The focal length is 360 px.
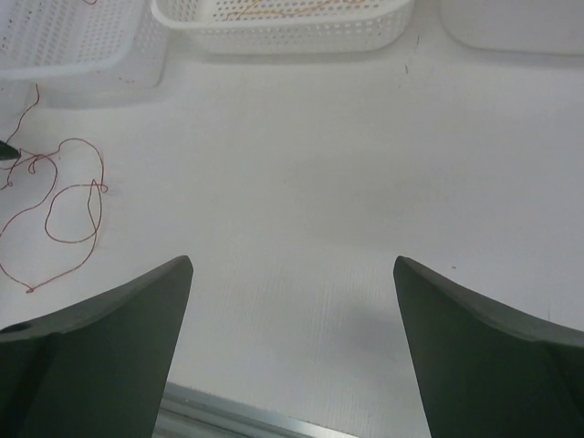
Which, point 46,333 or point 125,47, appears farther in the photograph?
point 125,47

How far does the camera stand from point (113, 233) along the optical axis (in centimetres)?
49.7

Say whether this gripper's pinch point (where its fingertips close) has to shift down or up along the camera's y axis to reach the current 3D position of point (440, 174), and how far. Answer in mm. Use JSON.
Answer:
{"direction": "up", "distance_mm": 65}

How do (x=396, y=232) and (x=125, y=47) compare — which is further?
(x=125, y=47)

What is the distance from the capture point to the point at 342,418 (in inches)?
14.14

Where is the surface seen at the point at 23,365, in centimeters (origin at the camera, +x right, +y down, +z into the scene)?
(-4.5, 2.4, 5.6)

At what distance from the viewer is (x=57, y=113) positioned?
59.1cm

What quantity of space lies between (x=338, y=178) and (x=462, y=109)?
0.160m

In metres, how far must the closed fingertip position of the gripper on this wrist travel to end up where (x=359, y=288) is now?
0.252

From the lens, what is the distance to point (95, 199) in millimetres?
522

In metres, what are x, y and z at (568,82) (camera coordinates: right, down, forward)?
(0.291, -0.145, 0.381)

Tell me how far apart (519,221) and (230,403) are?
0.368 m

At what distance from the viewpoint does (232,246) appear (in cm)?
43.8

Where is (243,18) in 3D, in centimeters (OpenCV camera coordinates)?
(-8.1, -29.3, 51.9)

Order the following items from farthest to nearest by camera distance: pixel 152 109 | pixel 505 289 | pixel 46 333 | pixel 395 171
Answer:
1. pixel 152 109
2. pixel 395 171
3. pixel 505 289
4. pixel 46 333

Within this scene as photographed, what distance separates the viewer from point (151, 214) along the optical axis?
1.597ft

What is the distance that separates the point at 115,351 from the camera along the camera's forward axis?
3.36 inches

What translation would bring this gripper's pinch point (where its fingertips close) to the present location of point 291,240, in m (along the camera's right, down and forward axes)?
(-0.006, 0.009, 0.270)

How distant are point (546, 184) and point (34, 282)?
0.676 m

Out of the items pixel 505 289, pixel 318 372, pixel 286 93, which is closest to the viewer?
pixel 505 289

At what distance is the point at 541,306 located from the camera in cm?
33.5

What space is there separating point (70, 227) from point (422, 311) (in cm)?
55.7

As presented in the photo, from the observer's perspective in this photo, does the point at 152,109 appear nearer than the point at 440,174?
No

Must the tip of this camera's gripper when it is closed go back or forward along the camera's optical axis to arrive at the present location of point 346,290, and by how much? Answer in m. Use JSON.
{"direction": "forward", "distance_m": 0.238}

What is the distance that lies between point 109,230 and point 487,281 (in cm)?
48.4

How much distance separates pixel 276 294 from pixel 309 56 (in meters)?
0.317

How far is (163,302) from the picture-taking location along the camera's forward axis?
11.6 centimetres
